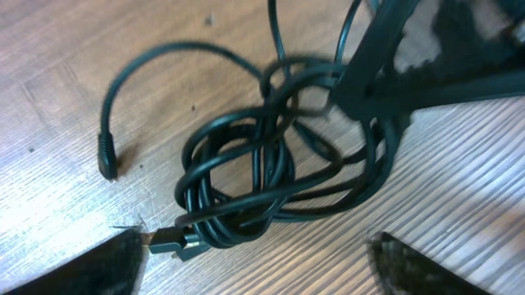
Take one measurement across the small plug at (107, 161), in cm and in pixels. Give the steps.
True size ~ 3.6 cm
Opposite edges: (104, 135), (109, 179)
Size in pixels = sqrt((109 - 104)**2 + (179 - 135)**2) = 44 px
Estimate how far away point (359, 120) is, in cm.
11.4
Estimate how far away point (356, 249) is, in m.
0.225
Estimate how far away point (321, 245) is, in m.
0.222
